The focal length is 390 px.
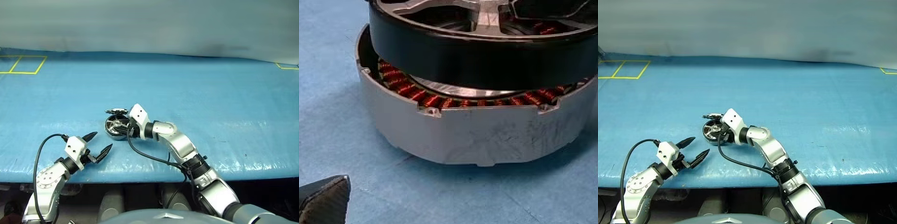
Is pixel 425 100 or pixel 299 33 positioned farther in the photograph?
pixel 299 33

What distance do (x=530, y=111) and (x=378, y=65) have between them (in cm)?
6.0

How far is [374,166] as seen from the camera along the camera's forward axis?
0.467 feet

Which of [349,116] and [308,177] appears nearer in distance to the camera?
[308,177]

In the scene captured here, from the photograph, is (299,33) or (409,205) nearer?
(409,205)

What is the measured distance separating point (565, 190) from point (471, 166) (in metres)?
0.034

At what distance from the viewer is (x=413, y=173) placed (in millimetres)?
139

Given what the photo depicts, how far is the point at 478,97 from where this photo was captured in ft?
0.390

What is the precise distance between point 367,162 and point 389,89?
33 millimetres

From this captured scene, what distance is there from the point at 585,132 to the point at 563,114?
0.037 m

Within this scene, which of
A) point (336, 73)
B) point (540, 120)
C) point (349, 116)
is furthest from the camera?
point (336, 73)

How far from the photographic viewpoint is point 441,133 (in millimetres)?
121

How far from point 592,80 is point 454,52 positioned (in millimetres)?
49

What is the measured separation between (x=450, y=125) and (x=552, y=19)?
46 mm

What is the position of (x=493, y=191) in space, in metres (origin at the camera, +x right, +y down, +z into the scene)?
(0.016, 0.028, 0.133)

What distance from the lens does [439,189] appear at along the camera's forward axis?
134mm

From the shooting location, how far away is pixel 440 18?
135 mm

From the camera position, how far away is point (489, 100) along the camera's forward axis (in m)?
0.119

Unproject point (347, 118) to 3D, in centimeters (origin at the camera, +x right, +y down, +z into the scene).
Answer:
(-4.3, 0.3, 16.3)

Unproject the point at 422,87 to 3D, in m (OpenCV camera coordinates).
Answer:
(-0.008, -0.008, 0.128)

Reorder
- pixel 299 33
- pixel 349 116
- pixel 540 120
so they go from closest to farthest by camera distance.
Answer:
pixel 540 120
pixel 349 116
pixel 299 33

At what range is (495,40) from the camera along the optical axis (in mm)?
106

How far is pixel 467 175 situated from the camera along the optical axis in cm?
13.8
